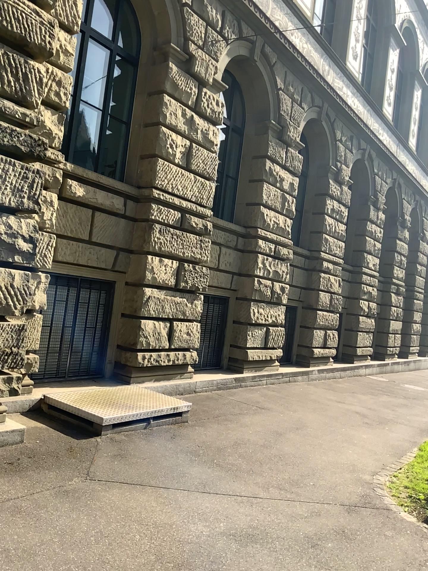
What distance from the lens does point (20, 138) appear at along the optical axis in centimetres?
450

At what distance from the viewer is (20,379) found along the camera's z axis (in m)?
4.72

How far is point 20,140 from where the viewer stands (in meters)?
4.49

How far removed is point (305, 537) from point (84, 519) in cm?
156

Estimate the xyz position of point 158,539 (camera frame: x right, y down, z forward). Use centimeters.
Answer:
(-36, 172, 313)

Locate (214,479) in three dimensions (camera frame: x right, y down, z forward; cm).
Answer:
(1, 177, 419)

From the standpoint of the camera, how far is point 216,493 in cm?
396

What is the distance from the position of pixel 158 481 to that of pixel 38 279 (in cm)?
227

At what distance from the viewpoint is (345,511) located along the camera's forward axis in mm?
3844

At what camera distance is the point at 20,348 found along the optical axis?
4.61m

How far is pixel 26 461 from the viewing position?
404 cm

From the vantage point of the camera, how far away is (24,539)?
9.62ft

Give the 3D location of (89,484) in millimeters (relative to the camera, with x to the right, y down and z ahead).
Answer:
(-995, 1642, 3809)

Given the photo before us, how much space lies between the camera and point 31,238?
15.4 ft
